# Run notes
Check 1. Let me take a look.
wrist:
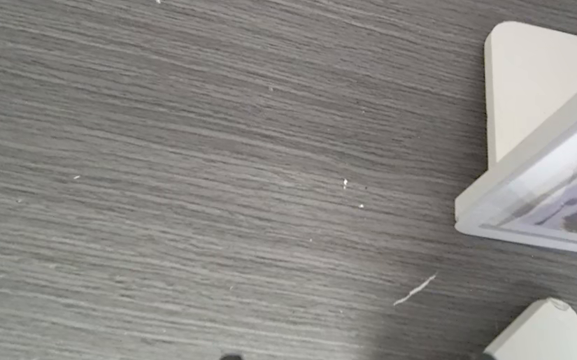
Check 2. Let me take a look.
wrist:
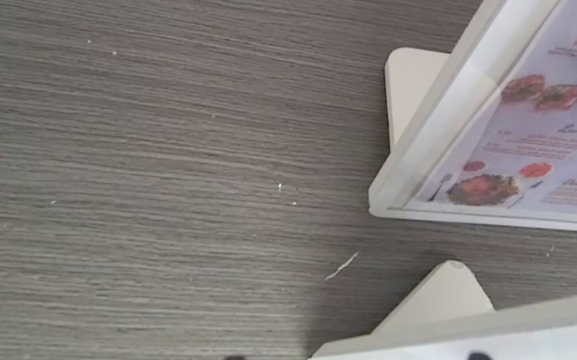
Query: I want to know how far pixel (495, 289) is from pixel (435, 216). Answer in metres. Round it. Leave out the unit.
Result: 0.06
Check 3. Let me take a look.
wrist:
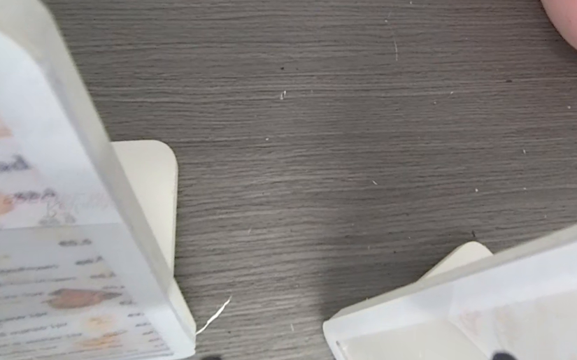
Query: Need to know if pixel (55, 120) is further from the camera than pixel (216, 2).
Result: no
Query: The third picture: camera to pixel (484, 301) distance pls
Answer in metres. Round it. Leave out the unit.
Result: 0.13
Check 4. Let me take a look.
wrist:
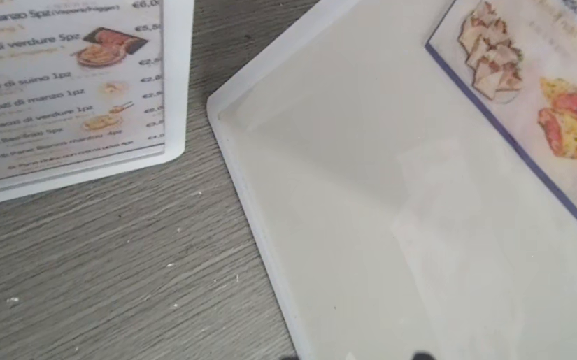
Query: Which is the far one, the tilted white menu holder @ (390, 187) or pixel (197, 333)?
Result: pixel (197, 333)
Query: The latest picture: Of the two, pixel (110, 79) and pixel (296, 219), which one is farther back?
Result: pixel (296, 219)
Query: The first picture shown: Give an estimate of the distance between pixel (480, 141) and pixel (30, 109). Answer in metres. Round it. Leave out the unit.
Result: 0.21
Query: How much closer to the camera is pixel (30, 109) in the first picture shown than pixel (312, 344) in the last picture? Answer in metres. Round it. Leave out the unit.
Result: 0.05
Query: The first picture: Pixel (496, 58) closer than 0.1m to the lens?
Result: no
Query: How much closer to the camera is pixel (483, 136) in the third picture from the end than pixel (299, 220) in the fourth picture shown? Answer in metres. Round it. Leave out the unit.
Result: 0.04
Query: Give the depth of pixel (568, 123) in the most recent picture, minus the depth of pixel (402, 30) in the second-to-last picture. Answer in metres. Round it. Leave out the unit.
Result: -0.18
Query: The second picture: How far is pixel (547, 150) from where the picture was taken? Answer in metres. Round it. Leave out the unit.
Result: 0.21
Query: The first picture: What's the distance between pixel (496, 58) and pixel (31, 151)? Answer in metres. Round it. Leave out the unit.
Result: 0.22
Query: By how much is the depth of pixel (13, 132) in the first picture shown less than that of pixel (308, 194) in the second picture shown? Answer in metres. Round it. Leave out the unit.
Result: 0.06
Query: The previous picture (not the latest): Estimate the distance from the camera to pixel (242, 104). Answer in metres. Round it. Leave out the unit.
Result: 0.29
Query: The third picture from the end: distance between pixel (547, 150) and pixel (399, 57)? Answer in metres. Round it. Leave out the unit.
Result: 0.12
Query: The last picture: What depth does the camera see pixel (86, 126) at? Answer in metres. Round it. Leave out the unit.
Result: 0.21
